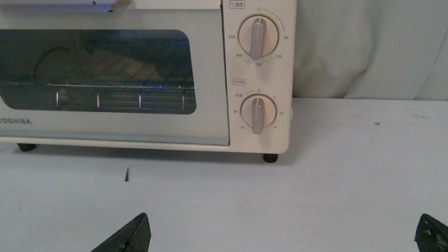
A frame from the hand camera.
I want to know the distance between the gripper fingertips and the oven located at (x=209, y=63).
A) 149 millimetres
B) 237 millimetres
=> B
